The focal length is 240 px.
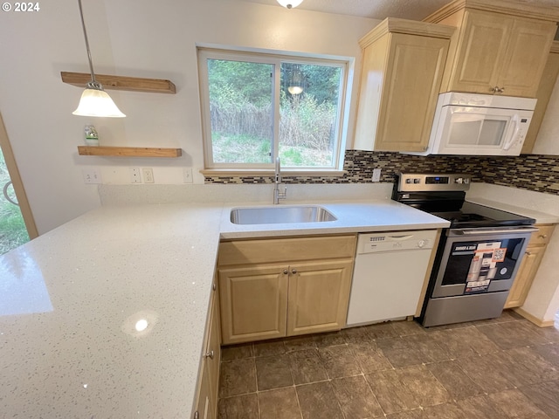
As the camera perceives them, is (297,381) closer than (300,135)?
Yes

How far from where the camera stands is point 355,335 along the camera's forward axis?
1776 mm

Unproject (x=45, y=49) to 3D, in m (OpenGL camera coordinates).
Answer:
(-1.41, 0.97, -1.43)

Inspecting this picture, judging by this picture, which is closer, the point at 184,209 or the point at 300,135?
the point at 184,209

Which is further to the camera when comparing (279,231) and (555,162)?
(555,162)

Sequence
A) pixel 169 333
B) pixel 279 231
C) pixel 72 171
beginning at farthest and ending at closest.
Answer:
1. pixel 72 171
2. pixel 279 231
3. pixel 169 333

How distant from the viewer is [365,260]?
157 centimetres

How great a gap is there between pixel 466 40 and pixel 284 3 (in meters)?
1.19

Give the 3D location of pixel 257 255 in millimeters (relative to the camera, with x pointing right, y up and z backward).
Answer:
(-133, -274, -1411)

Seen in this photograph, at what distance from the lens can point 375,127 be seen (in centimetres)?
165

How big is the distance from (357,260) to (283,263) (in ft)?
1.64

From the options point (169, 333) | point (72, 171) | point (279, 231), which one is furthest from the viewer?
point (72, 171)

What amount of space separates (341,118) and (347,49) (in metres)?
0.48

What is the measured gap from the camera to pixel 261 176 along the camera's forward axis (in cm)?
190

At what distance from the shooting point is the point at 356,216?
1628 millimetres

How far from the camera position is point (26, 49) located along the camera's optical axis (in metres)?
1.41

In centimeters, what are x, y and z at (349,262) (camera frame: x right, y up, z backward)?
(46, -35, -155)

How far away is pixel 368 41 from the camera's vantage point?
1.66 m

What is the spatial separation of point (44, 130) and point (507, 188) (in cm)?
359

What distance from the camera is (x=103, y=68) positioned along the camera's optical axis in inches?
59.1

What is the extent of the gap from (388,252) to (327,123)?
1.15m

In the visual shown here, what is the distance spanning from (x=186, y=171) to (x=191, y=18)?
0.99m

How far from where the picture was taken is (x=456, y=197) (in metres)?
2.15
